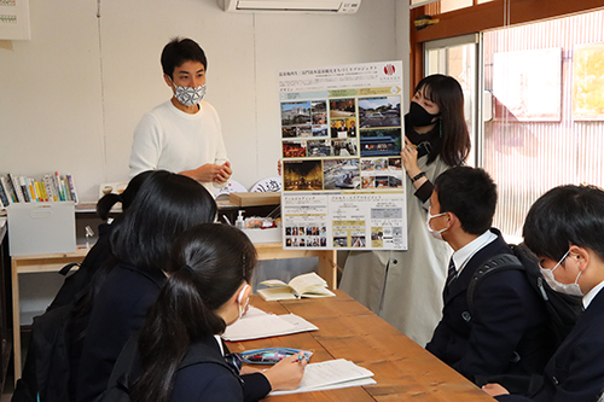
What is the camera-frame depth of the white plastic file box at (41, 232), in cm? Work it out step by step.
Edge pixels: (7, 229), (76, 229)
Real span across the view: about 36.0 cm
Span in pixels = 76 - 7 = 69 px
Focal length: about 600 px
Depth = focal length * real span / span in pixels = 600 * 36.0 / 69 = 313.0 cm
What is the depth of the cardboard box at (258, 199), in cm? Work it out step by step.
Edge pixels: (229, 199), (280, 199)
Real span across the view: about 30.6 cm
Span in pixels = 280 - 229 = 51 px
Depth = focal length * real span / span in pixels = 600 * 30.6 / 51 = 360.0 cm
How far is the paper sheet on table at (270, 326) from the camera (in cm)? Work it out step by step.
Edge pixels: (222, 337), (317, 327)
Real span across the view: about 31.3 cm
Span in pixels = sqrt((317 - 222)^2 + (337 - 327)^2) = 96 px
Depth = focal length * real span / span in pixels = 600 * 31.3 / 96 = 195.6 cm
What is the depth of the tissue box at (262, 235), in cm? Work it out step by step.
Edge pixels: (243, 231), (281, 230)
Real span across the view: about 20.9 cm
Span in pixels = sqrt((281 - 243)^2 + (231 - 230)^2) = 38 px
Depth = focal length * real span / span in pixels = 600 * 20.9 / 38 = 330.0 cm
